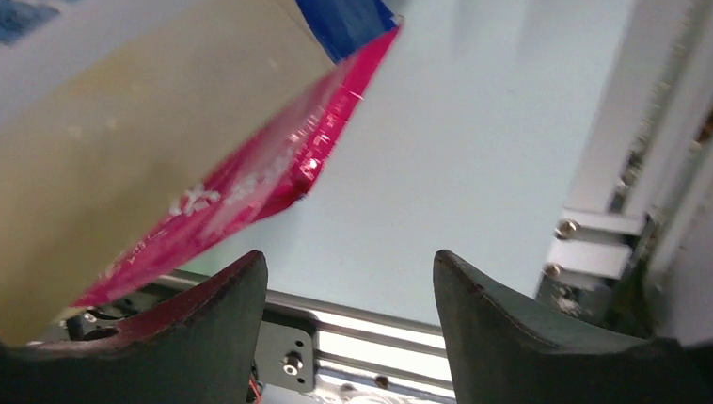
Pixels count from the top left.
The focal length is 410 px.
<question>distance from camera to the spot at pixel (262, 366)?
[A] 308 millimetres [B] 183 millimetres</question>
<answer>[A] 308 millimetres</answer>
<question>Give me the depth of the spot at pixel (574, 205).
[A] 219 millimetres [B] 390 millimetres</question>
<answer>[A] 219 millimetres</answer>
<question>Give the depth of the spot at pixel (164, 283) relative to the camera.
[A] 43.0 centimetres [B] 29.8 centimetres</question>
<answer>[B] 29.8 centimetres</answer>
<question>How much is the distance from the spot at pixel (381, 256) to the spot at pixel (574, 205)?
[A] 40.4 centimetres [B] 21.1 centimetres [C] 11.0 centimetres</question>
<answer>[C] 11.0 centimetres</answer>
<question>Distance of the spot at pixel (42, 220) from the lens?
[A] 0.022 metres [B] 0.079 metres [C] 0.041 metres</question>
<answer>[B] 0.079 metres</answer>
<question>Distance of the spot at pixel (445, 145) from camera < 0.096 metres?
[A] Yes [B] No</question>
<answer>[B] No</answer>
